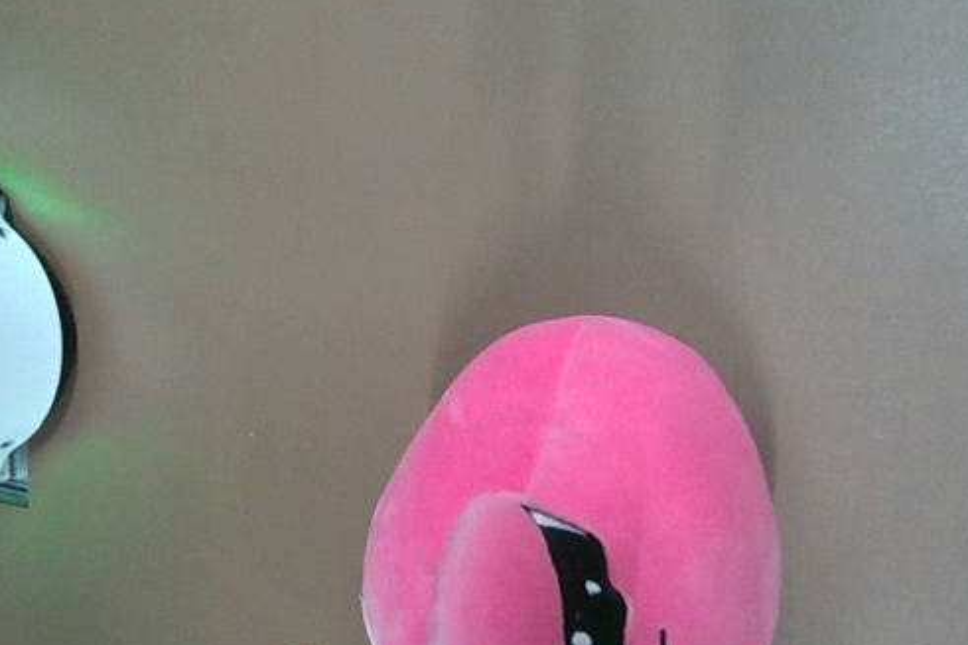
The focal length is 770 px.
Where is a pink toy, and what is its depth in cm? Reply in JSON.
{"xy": [576, 543], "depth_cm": 17.4}
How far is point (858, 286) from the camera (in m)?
0.290
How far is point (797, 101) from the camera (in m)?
0.288
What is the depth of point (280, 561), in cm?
40.2
